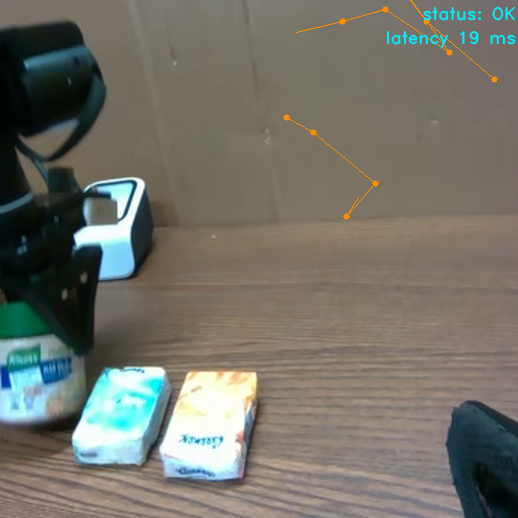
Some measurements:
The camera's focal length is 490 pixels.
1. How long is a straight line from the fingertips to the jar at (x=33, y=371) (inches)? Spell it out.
Eleven inches.
